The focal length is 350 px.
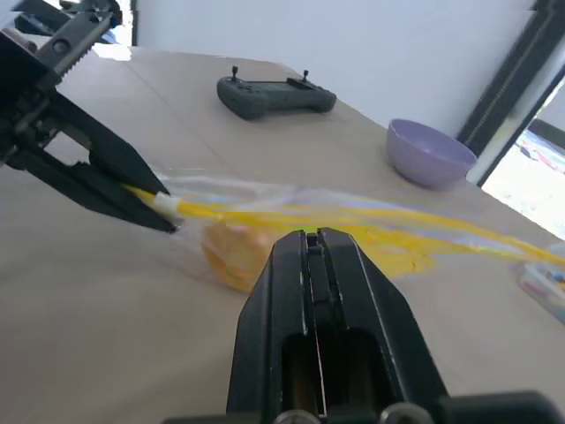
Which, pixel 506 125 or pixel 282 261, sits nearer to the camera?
pixel 282 261

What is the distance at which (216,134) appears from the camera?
40.0cm

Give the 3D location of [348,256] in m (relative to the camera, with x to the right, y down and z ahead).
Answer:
(0.015, 0.009, 0.074)

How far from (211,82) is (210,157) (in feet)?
0.773

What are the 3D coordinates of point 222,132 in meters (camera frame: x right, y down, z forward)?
(-0.066, -0.093, 0.409)

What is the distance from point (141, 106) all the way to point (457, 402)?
1.389 feet

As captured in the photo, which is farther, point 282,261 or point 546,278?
point 546,278

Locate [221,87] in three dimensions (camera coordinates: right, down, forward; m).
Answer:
(-0.076, -0.167, 0.463)

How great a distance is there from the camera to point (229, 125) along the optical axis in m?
0.432

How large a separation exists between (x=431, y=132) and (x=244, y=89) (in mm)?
278

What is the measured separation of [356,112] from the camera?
67.5 cm

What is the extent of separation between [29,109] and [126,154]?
41 mm

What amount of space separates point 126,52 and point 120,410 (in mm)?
528

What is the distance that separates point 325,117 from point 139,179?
0.458 metres

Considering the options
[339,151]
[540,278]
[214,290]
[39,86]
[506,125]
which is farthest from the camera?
[506,125]

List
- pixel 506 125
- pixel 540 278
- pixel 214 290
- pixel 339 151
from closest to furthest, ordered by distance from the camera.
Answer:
pixel 214 290 → pixel 540 278 → pixel 339 151 → pixel 506 125

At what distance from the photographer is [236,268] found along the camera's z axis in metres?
0.185

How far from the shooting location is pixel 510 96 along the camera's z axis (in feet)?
2.774

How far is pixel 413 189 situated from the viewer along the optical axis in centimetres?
44.7

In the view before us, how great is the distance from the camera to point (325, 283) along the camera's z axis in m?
0.070

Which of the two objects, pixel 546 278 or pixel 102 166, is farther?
pixel 546 278

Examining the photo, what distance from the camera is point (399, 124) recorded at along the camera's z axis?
509 mm

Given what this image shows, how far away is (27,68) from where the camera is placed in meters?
0.136
